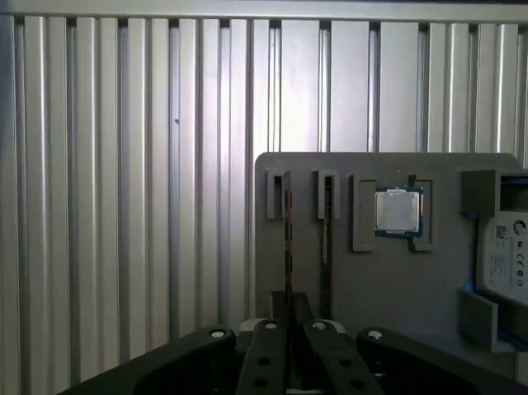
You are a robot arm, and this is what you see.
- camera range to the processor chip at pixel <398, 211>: 9.5 in
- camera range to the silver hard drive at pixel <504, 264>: 8.7 in
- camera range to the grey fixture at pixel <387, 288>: 9.9 in
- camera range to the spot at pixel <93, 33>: 9.9 in
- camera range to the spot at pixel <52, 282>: 10.1 in
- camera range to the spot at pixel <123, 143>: 10.0 in
